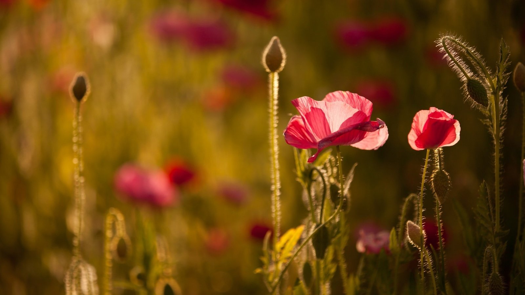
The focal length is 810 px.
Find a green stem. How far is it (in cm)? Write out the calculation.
Pixel: (274, 154)
Opposite edges: (273, 72), (274, 246)
Size in the image = √((274 − 273)² + (246 − 72)²) = 174 px
Physical size ≈ 12.6 cm
Depth = focal length × physical size / size in the image = 810 × 12.6 / 174 = 58.7 cm
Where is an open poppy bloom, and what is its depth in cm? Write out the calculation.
Pixel: (334, 124)
Opposite edges: (288, 124), (386, 126)
Size in the image = √((386 − 288)² + (126 − 124)²) = 98 px
Physical size ≈ 6.4 cm
Depth = focal length × physical size / size in the image = 810 × 6.4 / 98 = 52.9 cm
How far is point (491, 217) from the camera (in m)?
0.544
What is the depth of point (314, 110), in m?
0.524
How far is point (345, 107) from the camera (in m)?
0.525
